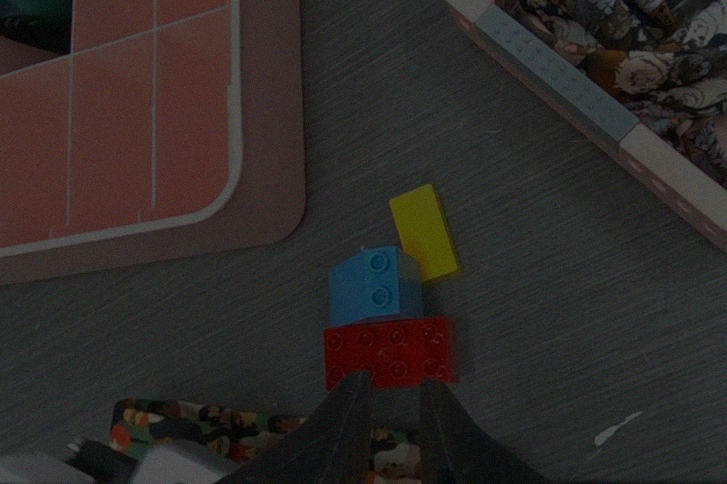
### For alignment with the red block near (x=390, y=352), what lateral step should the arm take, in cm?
left 0.3 cm

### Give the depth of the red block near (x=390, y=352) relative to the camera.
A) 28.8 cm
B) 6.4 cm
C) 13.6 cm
A

